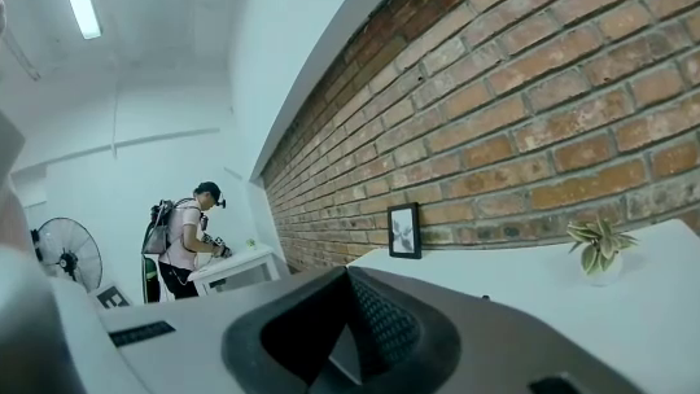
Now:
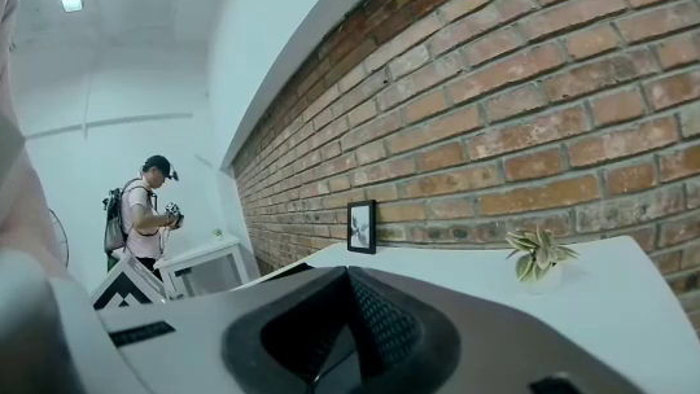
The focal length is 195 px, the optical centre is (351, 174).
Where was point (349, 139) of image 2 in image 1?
[385, 140]
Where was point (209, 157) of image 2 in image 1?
[238, 169]
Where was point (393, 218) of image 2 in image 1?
[438, 220]
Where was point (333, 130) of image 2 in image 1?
[368, 132]
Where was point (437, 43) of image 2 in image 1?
[471, 34]
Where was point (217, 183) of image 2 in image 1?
[247, 194]
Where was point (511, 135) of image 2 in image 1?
[559, 123]
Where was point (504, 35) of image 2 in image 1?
[539, 21]
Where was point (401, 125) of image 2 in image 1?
[441, 121]
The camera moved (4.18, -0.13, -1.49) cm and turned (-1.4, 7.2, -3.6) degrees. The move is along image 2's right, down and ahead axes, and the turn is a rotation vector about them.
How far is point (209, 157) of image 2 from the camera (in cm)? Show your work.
Same point in image 1: (238, 169)
Lens distortion: too large to triangulate
Estimated depth: about 186.3 cm
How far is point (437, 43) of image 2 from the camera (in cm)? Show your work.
Same point in image 1: (471, 34)
Lens distortion: too large to triangulate
Estimated depth: about 36.2 cm
